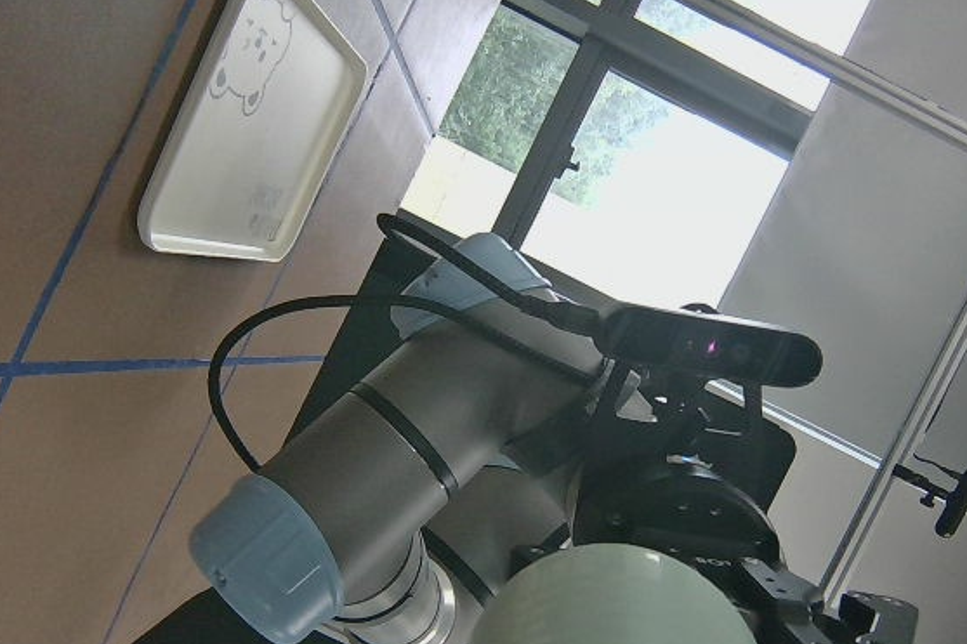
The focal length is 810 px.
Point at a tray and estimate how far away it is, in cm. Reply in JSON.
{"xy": [263, 118], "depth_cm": 66.9}
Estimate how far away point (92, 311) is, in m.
0.560
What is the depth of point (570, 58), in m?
2.648
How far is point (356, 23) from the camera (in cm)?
76.9
